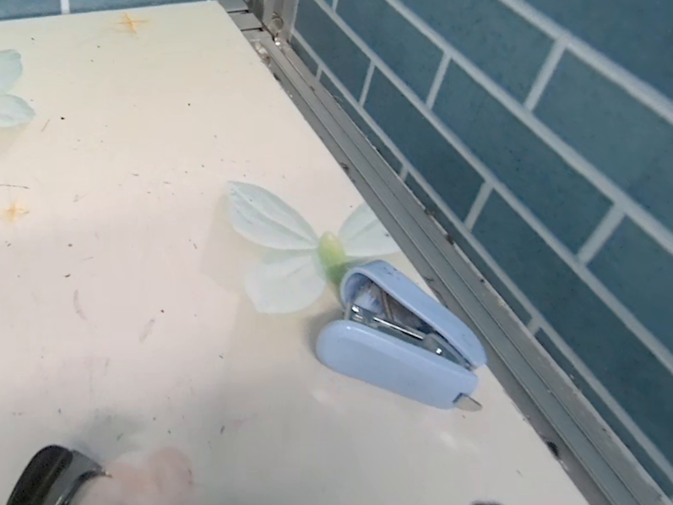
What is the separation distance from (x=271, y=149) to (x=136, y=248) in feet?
0.367

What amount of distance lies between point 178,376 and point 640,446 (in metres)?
0.228

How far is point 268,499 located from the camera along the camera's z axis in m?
0.212

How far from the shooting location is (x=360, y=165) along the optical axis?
0.407 m

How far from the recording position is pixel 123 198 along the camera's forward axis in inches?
11.23

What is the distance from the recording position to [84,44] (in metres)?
0.367

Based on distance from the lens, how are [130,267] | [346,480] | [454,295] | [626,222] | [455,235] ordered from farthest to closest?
[455,235] → [454,295] → [626,222] → [130,267] → [346,480]

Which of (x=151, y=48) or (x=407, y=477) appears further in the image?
(x=151, y=48)

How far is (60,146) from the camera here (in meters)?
0.297

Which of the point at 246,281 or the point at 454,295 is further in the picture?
the point at 454,295

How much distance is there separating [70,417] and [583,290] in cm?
26.0

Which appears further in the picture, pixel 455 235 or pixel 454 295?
pixel 455 235

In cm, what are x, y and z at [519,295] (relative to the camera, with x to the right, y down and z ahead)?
(9.7, 2.1, 37.4)

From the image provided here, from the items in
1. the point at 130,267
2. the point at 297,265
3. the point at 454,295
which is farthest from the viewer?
the point at 454,295

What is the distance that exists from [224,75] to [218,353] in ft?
0.689

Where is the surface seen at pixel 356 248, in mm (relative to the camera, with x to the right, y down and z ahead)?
(7, -2, 308)

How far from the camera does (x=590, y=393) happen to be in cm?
35.0

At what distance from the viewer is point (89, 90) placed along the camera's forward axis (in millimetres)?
336

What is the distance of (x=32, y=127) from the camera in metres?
0.301

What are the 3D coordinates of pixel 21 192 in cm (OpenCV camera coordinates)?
(-16.3, -2.8, 26.7)

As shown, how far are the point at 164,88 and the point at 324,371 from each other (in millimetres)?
209

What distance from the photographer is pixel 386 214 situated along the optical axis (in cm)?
39.4

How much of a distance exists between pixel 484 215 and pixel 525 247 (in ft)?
0.101
